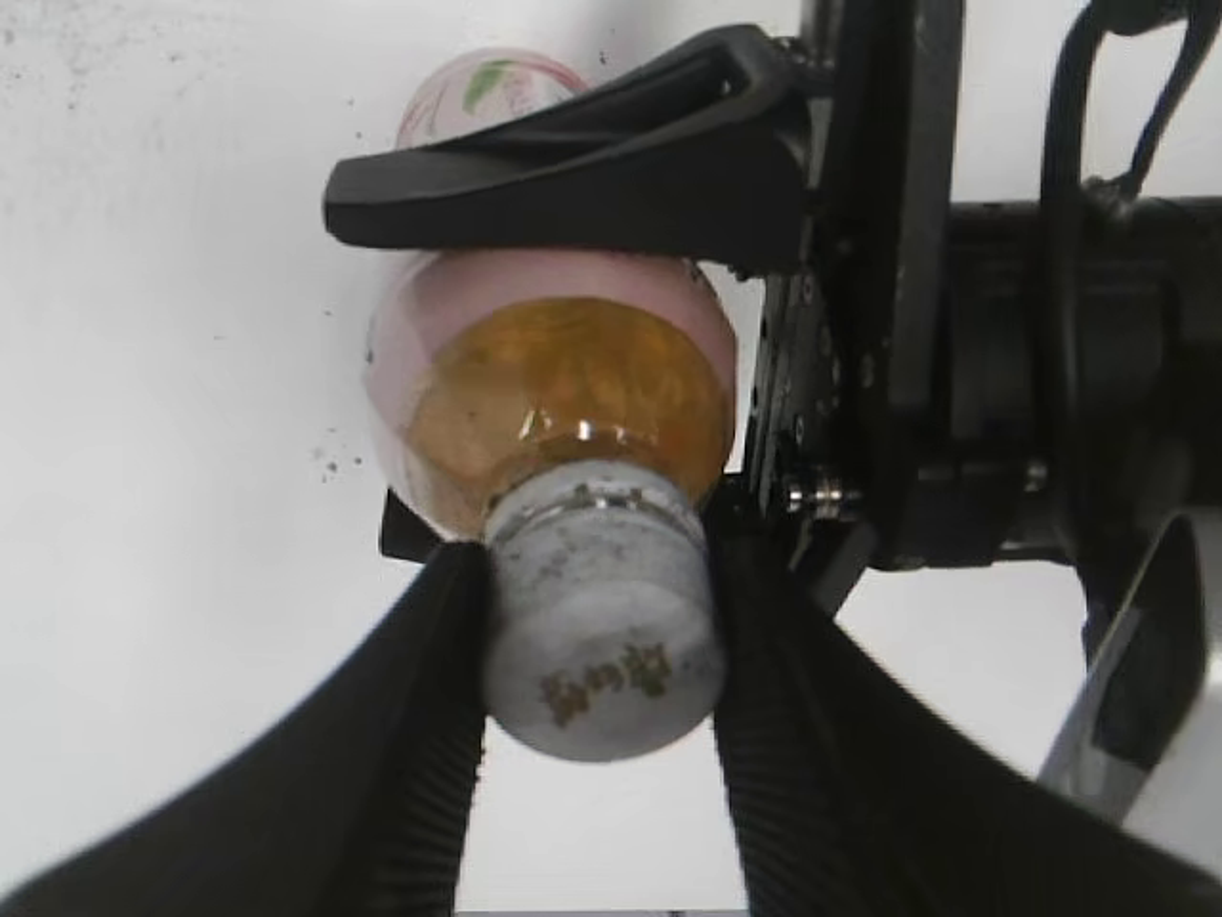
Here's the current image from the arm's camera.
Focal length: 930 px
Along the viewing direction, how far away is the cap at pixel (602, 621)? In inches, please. Close to 3.9 inches.
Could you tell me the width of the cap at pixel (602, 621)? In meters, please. 0.025 meters
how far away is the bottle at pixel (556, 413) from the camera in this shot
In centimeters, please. Maybe 12.6 centimeters.
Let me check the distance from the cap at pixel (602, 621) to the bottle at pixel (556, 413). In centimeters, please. It comes to 3.5 centimeters.
